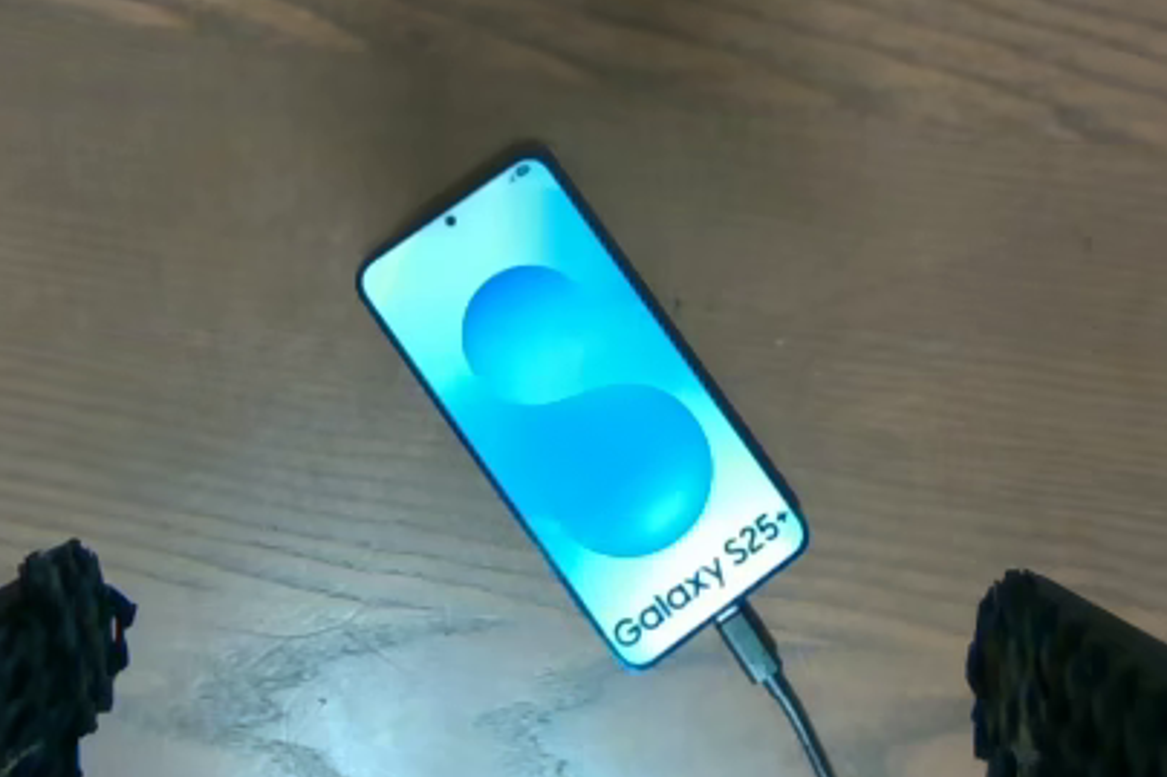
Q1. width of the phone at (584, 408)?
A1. roughly 75 mm

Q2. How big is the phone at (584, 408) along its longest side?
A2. roughly 161 mm

